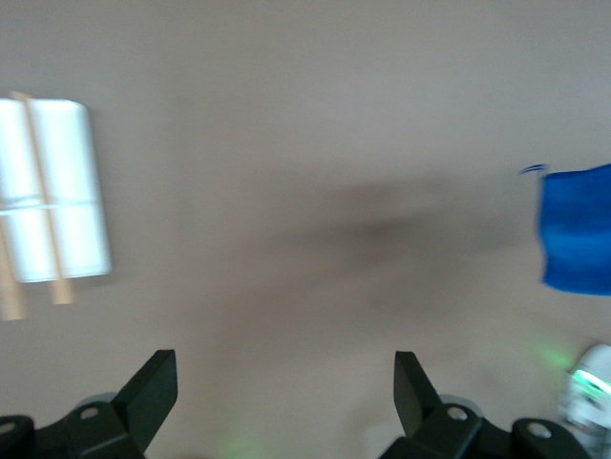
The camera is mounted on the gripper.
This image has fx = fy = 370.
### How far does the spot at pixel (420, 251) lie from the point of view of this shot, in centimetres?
about 73.0 cm

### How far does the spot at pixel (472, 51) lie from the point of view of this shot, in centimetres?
about 67.1 cm

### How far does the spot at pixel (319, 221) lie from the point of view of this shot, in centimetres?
about 64.4 cm

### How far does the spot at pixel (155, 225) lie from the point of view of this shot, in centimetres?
about 55.7 cm

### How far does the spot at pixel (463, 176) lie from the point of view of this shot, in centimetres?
about 72.5 cm

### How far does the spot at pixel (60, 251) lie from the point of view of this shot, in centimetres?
about 49.5 cm

